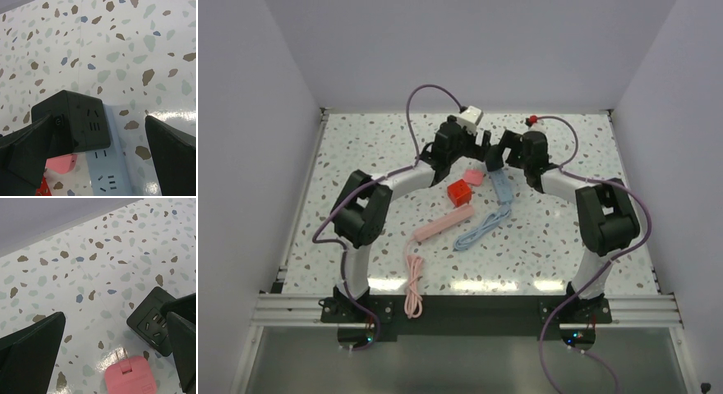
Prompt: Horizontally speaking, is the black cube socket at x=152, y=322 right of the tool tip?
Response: Yes

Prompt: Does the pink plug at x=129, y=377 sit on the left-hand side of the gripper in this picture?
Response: No

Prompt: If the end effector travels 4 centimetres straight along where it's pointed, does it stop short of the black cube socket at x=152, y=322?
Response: No

